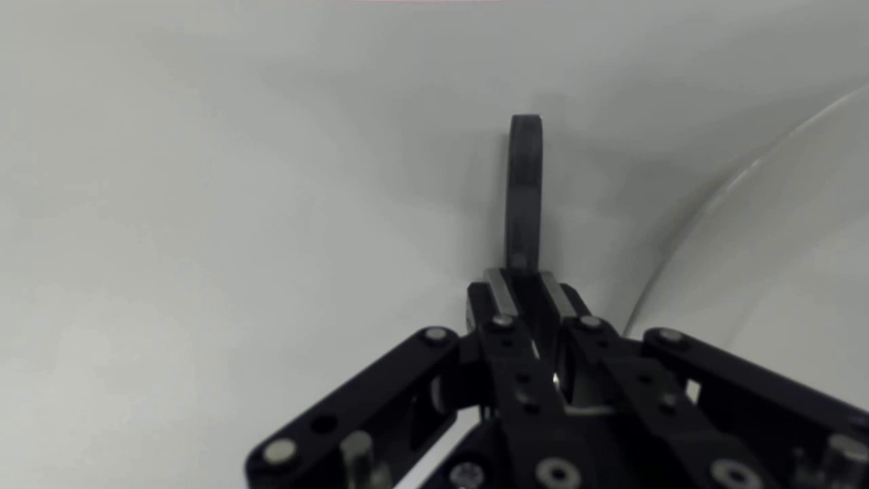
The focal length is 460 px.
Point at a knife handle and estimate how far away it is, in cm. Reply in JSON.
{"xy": [525, 191], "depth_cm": 15.7}
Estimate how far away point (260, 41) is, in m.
0.16
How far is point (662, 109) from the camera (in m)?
0.16
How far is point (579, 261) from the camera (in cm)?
17.1
